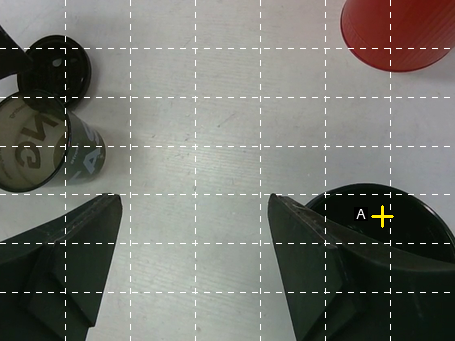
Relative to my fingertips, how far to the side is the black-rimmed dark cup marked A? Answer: right: 11.6 centimeters
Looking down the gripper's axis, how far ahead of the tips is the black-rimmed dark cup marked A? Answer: 0.8 centimeters
